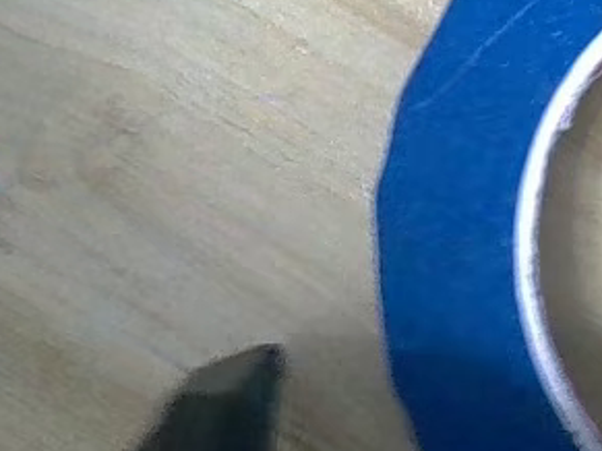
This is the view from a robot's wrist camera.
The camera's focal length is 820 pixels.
Find the depth of point (75,261). Use centimeters.

12.0cm

Distance of point (375,187) from the lens? Use centimeters.

11.4cm

what's the real distance point (168,236) to point (400,48)
Use centimeters.

4.2cm

How far back from the lens is point (329,50)? Use centimeters.

11.8cm

